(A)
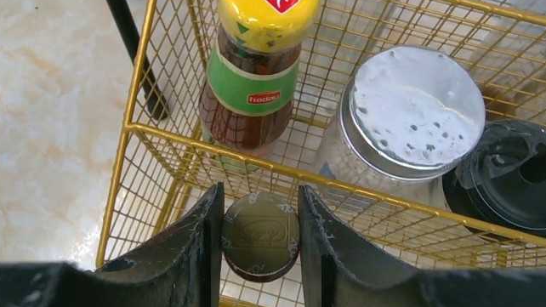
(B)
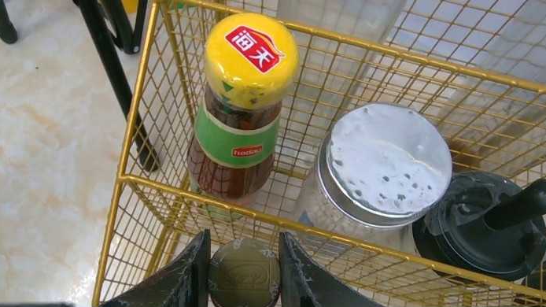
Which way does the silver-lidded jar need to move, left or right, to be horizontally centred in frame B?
Left
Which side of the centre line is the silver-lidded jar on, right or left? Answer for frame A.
Right
